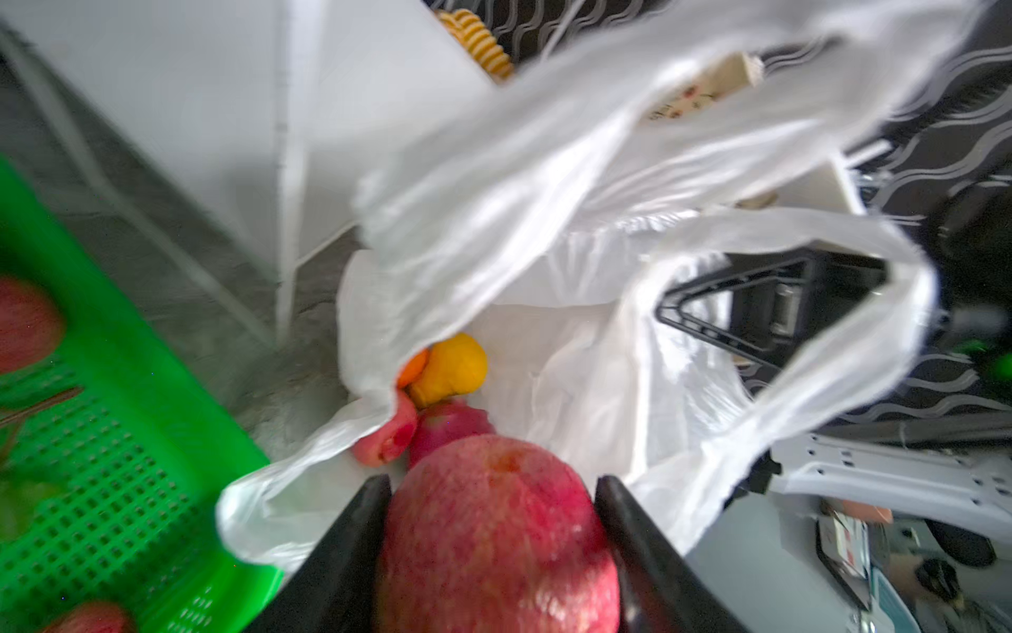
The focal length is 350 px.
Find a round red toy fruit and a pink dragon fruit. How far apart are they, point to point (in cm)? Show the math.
Round red toy fruit: pixel (498, 537), depth ≈ 6.7 cm
Pink dragon fruit: pixel (446, 428), depth ≈ 32.1 cm
Gap in the image plane ≈ 8.3 cm
Depth gap = 32.1 - 6.7 = 25.4 cm
Straight-line distance = √(gap in the image plane² + depth gap²) = √(8.3² + 25.4²) = 26.7 cm
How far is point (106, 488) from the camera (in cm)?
24.8
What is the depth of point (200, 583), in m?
0.251
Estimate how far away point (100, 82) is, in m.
0.191
